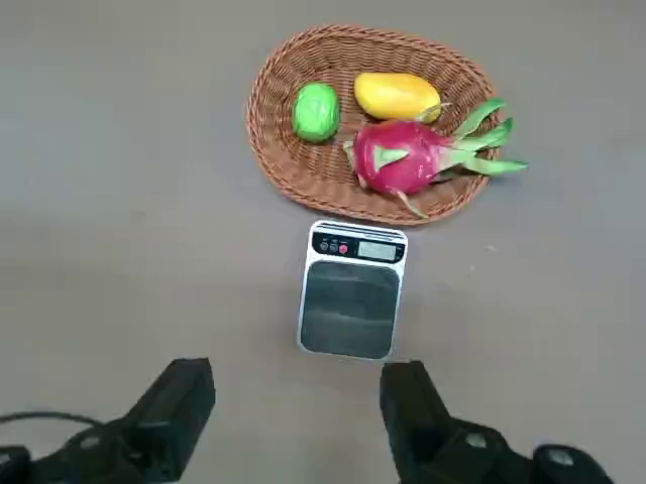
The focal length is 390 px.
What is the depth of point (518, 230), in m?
0.593
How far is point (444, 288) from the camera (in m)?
0.607
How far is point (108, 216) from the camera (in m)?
0.614
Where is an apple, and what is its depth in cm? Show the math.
Position in the image: (315, 111)
Edges: (315, 82), (315, 142)
Span in pixels = 142 − 82 = 60 px
Real span ≈ 7.8 cm
Distance = focal length × real span ÷ span in pixels = 390 × 7.8 ÷ 60 = 50.7 cm
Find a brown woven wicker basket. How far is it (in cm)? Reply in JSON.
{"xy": [332, 192], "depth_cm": 56.7}
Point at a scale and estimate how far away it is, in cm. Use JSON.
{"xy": [349, 309], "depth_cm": 59.3}
